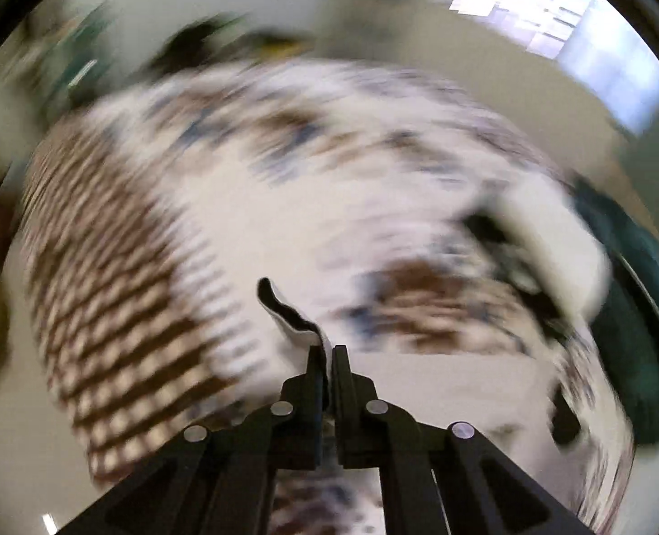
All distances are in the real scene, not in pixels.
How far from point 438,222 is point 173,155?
400 mm

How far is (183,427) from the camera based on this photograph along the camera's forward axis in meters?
0.171

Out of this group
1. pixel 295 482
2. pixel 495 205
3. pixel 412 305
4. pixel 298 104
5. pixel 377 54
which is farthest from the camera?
pixel 377 54

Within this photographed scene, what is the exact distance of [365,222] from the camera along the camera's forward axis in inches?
13.78

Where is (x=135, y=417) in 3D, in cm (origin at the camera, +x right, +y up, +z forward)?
(-15.9, -12.1, 16.1)

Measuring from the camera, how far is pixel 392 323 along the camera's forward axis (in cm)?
28.5

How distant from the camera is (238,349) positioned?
0.223m

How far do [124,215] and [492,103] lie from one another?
5.441ft

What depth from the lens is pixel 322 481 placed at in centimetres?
18.1

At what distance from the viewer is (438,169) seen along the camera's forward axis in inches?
19.46

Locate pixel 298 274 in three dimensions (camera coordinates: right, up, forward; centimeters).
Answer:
(-3.1, -0.7, 28.1)

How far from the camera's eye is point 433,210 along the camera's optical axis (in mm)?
413

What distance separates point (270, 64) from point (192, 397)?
0.772 meters

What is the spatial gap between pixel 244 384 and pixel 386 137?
0.490m

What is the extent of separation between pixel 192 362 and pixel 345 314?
15.2 cm

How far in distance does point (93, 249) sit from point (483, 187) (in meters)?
0.685

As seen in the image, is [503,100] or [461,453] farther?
[503,100]

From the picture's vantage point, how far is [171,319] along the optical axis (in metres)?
0.216

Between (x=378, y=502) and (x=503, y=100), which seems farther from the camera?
(x=503, y=100)

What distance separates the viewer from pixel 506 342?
12.86 inches

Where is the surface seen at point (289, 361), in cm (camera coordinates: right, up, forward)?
(-3.4, -8.2, 23.2)

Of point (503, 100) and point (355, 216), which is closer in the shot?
point (355, 216)

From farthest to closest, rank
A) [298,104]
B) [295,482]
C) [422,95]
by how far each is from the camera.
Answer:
[422,95]
[298,104]
[295,482]
